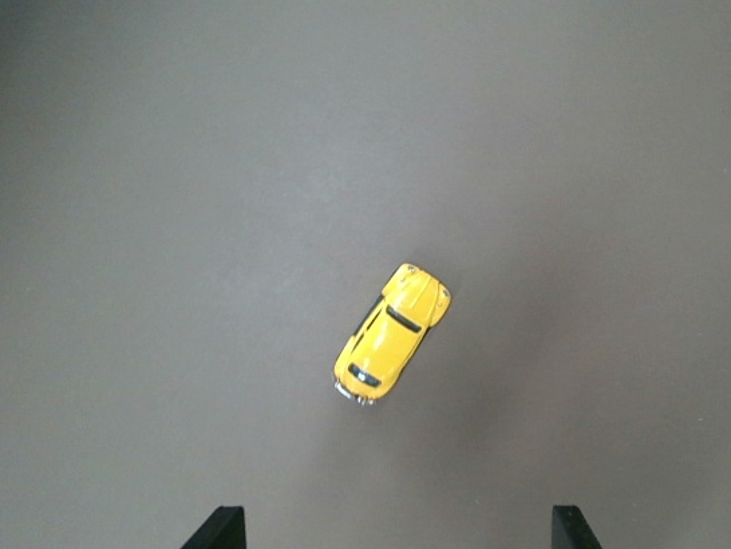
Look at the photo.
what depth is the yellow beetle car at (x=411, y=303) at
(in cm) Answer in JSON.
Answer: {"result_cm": 37.9}
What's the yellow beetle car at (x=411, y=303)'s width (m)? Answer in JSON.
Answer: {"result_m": 0.045}
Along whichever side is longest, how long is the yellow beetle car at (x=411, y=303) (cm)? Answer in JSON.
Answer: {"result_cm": 11.2}
